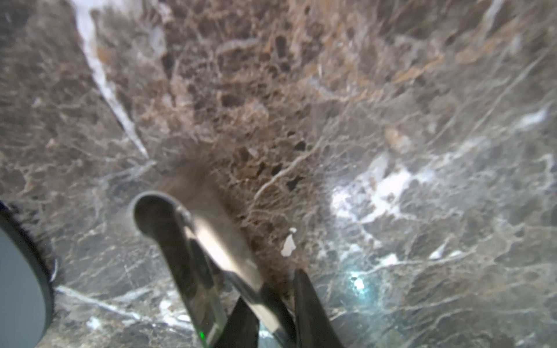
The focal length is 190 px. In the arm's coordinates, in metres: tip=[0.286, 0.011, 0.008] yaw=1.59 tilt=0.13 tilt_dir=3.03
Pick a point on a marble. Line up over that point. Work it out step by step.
Marble: pixel (366, 120)
Spot straight below the gripper: (278, 283)
Offset right in the picture ≈ 0.031 m
Offset up in the picture ≈ 0.073 m
Picture right, in the arm's axes = (cos(yaw), sin(yaw)) = (cos(1.59), sin(1.59)) = (-0.019, 1.000)
Picture up, in the arm's axes = (-sin(yaw), cos(yaw)) = (-1.000, -0.019)
Move = offset right × picture right + offset up × picture up = 0.031 × (-0.019, 1.000) + 0.073 × (-1.000, -0.019) = (-0.074, 0.030) m
New position = tip + move = (0.286, 0.011) + (-0.074, 0.030) = (0.212, 0.041) m
Length of the move = √((-0.074)² + 0.030²) = 0.080 m
Lined up before the move (within 0.02 m)? 0.080 ≥ 0.02, so no
